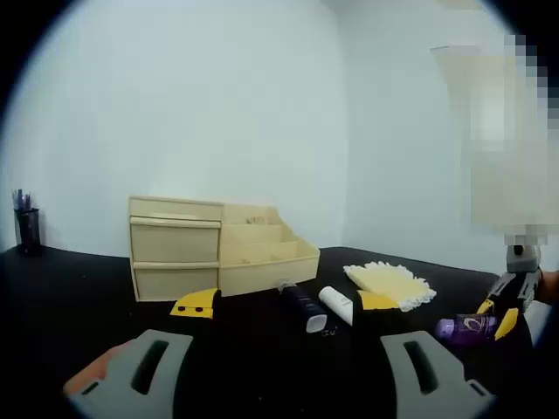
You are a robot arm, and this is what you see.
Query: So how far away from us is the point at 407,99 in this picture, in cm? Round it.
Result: It's roughly 52 cm from the lens.
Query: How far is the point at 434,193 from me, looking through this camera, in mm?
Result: That's 479 mm.
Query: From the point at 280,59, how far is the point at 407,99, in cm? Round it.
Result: 53 cm or so.
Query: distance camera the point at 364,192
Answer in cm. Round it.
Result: The camera is 71 cm from the point at 364,192.
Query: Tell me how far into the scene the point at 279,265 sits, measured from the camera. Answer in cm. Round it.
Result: Maybe 32 cm.
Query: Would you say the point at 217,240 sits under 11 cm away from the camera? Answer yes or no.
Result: no
